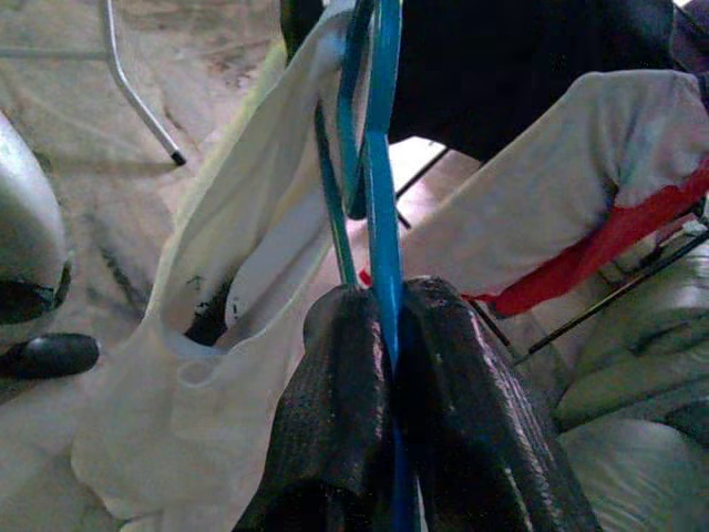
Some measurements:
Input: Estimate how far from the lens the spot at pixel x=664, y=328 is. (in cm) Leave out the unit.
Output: 95.9
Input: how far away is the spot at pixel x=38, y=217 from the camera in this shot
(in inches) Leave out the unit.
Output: 12.9
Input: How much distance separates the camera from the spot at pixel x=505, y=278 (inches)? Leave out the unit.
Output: 28.6
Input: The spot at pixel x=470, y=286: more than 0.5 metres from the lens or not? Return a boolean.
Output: True
